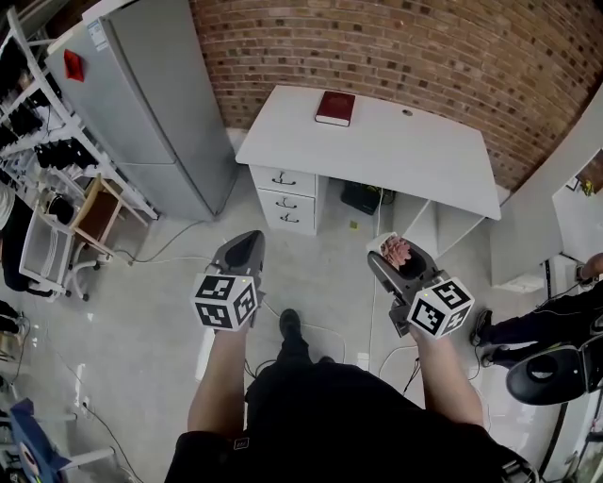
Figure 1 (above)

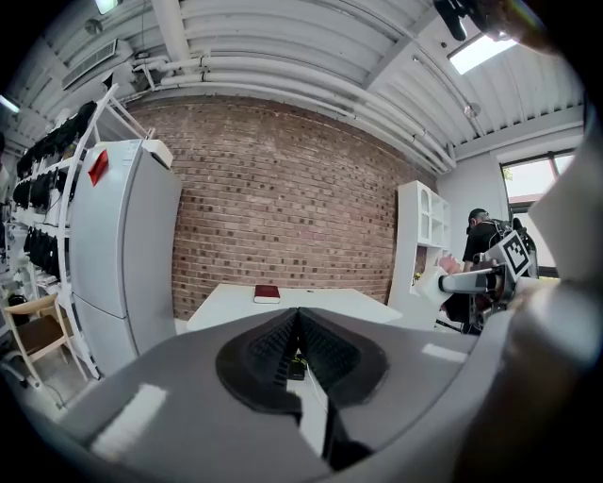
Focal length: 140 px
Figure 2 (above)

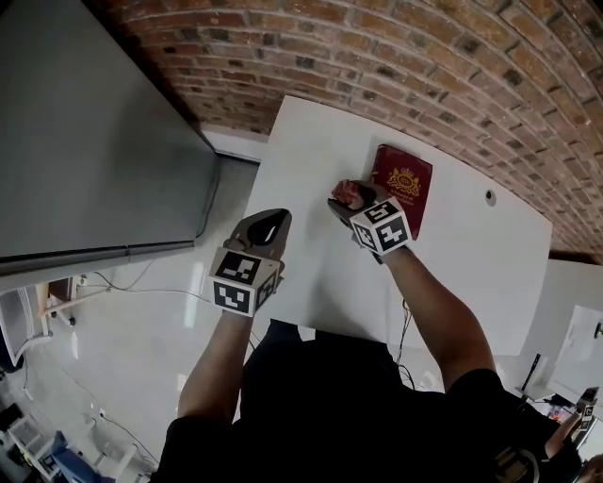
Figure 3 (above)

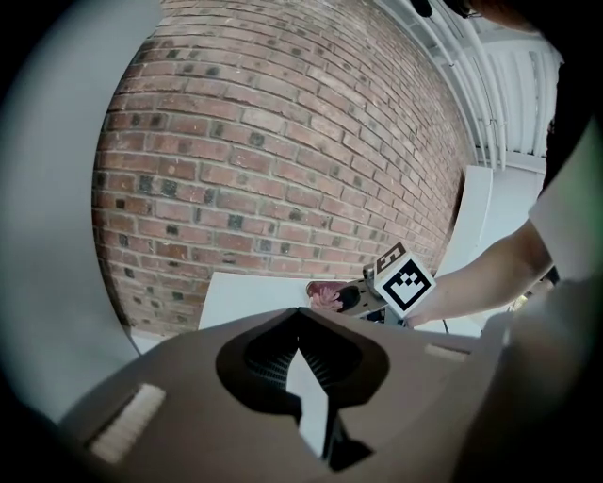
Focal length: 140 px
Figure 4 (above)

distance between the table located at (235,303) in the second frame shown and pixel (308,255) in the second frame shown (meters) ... 0.69
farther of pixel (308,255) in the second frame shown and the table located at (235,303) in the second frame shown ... pixel (308,255) in the second frame shown
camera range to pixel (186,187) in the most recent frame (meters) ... 0.30
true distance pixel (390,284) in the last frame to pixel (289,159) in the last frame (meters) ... 0.39
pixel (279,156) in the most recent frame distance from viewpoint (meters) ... 0.36
